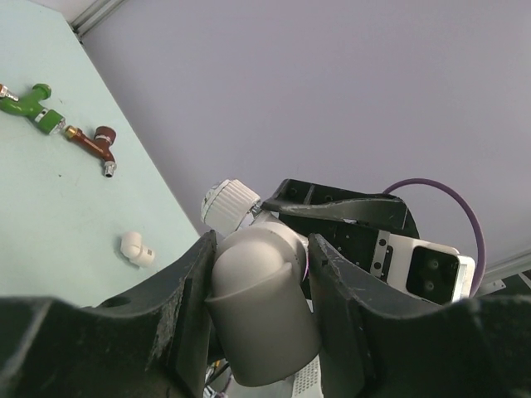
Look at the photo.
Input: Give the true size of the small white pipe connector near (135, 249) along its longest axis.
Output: 7.2cm
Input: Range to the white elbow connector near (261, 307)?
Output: 11.3cm
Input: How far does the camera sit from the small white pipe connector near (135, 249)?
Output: 57.6cm
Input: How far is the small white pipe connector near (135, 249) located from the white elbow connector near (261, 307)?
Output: 52.1cm
